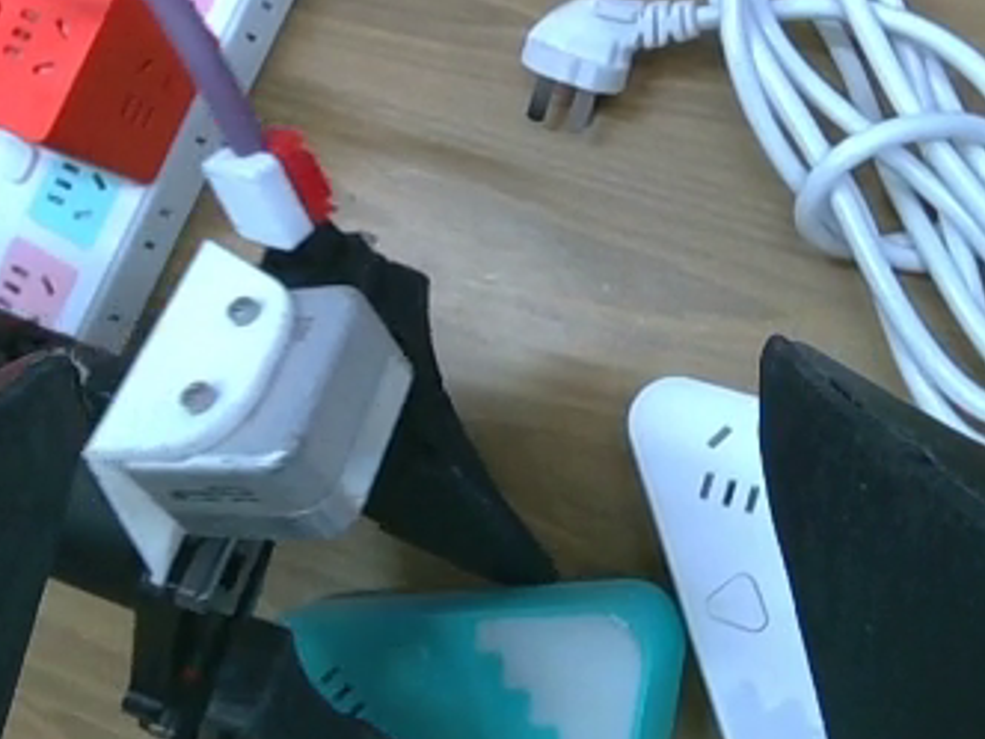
Suppose the picture is spun 180°: on which side of the red cube adaptor does the white plug land, left or right?
left
In the camera image, the white plug is absent from which side of the red cube adaptor: right or left?
left
